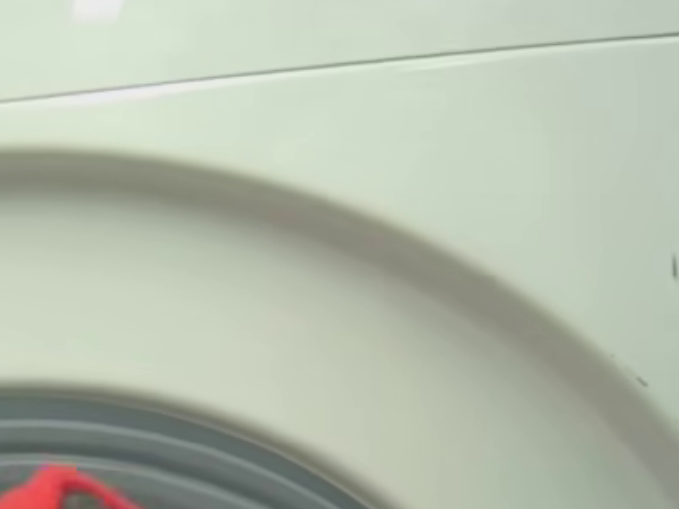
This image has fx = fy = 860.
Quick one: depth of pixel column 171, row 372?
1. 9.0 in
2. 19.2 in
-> 1. 9.0 in
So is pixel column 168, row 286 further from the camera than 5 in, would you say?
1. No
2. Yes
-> 2. Yes
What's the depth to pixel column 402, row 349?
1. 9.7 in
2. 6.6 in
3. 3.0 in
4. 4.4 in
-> 1. 9.7 in
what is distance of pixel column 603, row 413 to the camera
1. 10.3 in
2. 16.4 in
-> 1. 10.3 in
